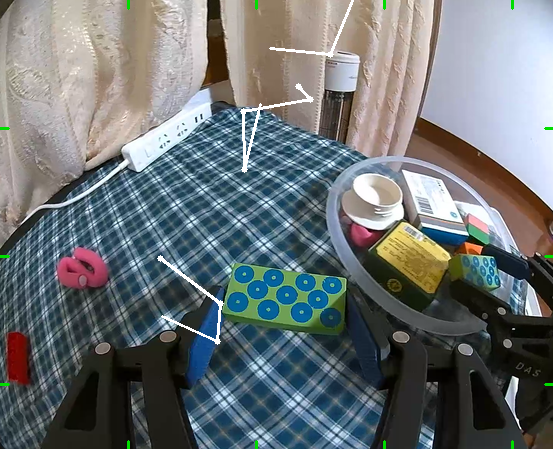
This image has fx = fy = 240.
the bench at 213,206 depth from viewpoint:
0.261 m
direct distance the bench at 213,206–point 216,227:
0.032 m
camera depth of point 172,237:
0.234 m
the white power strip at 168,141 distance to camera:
0.349 m
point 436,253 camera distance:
0.170 m
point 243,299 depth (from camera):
0.109 m
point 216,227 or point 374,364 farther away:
point 216,227
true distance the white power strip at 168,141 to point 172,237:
0.204 m
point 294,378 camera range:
0.145 m
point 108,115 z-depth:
0.312 m
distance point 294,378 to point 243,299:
0.089 m
